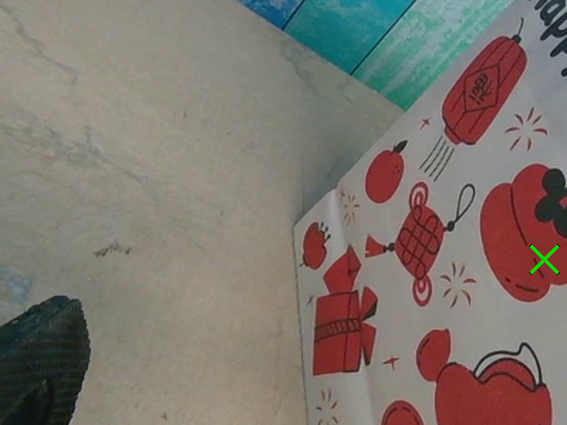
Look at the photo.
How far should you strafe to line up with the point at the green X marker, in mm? Right: 85 millimetres.
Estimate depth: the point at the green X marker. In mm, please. Around 226 millimetres.
